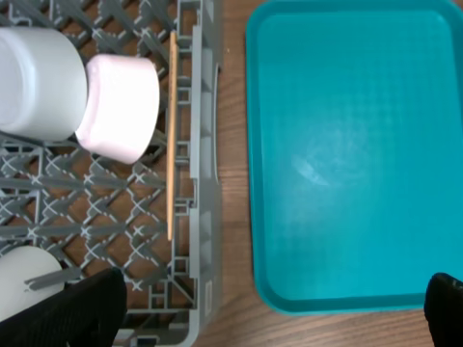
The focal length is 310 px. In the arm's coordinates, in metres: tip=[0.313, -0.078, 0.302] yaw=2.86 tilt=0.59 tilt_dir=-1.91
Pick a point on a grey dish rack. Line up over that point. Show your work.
Grey dish rack: at (28, 162)
Where the gripper would land: (265, 232)
Error right in the image: about -0.298 m
Error up in the image: about 0.083 m
Image right, in the arm's axes = (cos(yaw), sin(yaw)) = (cos(2.86), sin(2.86)) = (-0.961, 0.278)
Image up, in the arm's axes = (-sin(yaw), cos(yaw)) = (-0.278, -0.961)
Move = error right * image right + error up * image up = -0.298 * (-0.961, 0.278) + 0.083 * (-0.278, -0.961) = (0.263, -0.163) m
New position = tip + move = (0.313, -0.078) + (0.263, -0.163) = (0.576, -0.241) m
Distance to move = sqrt(0.263^2 + (-0.163)^2) = 0.309 m
Lined up before the move (within 0.02 m)? 0.309 >= 0.02, so no
